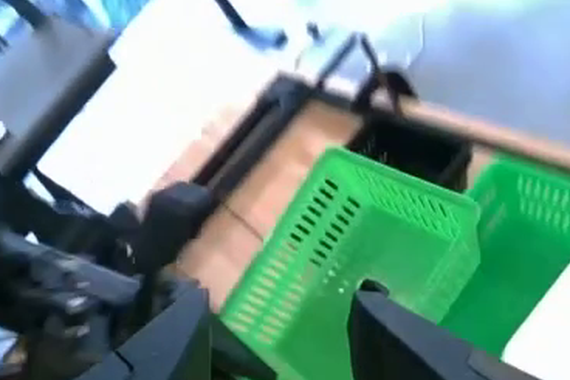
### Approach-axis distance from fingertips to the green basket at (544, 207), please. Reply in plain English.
Approx. 27.5 cm.

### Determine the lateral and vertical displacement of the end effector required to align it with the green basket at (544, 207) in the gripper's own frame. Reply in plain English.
It's 22.9 cm right and 7.1 cm down in the gripper's frame.

